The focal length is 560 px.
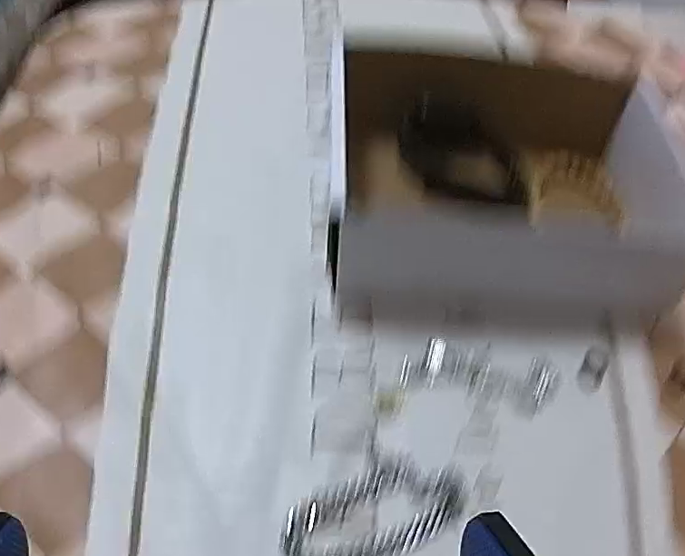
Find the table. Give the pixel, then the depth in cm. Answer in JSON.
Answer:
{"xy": [20, 323], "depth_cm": 25.1}

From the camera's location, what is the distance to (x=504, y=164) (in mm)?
303

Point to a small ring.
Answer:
[593, 361]

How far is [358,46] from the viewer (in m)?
0.27

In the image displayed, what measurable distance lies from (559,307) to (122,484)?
22.2 cm

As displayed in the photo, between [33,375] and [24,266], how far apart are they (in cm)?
6.9

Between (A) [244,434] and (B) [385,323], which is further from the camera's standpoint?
(B) [385,323]

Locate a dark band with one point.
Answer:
(460, 164)

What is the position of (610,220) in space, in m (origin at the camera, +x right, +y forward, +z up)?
(0.158, 0.301, 0.038)

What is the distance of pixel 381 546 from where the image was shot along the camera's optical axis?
0.21m

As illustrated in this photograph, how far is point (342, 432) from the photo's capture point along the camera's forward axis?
0.23 meters

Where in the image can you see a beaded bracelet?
(573, 187)

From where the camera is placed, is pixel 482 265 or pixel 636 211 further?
pixel 636 211

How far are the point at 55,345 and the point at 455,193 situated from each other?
21.9 centimetres

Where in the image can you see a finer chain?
[483, 373]

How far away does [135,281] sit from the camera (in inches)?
10.49

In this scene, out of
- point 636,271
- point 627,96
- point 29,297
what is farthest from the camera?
point 627,96

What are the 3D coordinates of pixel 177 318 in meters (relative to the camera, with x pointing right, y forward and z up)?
(-0.078, 0.256, -0.019)

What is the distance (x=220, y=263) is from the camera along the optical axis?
275mm

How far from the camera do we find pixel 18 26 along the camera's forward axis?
458 millimetres

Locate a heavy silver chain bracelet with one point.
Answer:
[374, 513]

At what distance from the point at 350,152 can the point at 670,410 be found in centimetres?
22.3

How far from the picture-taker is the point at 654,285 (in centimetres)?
24.0
